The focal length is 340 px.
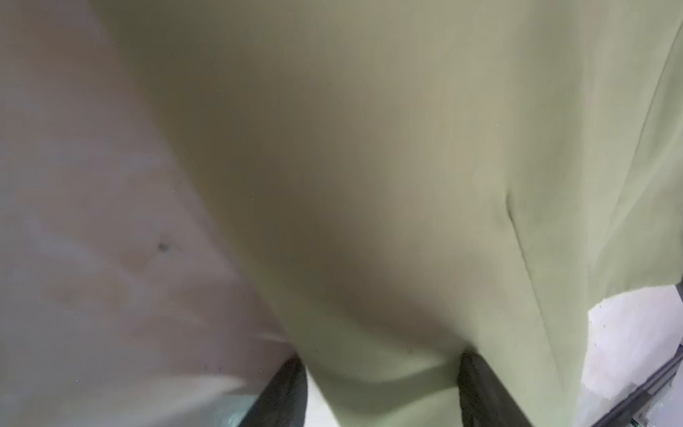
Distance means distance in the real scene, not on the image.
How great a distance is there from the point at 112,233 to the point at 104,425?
4.0 cm

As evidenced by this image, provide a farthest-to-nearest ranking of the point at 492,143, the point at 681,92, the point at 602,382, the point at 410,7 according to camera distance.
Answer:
the point at 602,382, the point at 681,92, the point at 492,143, the point at 410,7

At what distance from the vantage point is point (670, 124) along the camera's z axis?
0.140 m

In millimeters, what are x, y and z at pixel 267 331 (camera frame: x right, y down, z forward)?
(-18, 28, 90)

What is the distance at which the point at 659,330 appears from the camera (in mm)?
362

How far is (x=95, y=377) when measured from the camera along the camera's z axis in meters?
0.074

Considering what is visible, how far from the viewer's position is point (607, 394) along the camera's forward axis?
31.5 cm

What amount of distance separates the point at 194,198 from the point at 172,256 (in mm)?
12

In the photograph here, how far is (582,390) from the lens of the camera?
0.257 meters

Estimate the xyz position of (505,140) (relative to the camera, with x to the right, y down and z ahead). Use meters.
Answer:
(0.044, -0.019, 0.086)

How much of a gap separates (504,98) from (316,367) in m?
0.086

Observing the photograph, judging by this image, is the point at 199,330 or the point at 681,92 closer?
the point at 199,330

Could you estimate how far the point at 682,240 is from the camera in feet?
0.744

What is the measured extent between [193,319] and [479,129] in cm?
7.9

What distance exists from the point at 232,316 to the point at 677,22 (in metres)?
0.186

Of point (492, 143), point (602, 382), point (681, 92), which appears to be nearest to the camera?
point (492, 143)

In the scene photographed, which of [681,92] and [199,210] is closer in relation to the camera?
[199,210]

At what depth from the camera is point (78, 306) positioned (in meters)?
0.068

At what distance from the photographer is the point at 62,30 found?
0.053 meters

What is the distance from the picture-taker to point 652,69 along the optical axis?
0.116m

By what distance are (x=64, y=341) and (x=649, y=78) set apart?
0.193 meters

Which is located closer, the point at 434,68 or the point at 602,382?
the point at 434,68

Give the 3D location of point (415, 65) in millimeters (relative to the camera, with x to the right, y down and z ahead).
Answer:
(16, -29, 68)
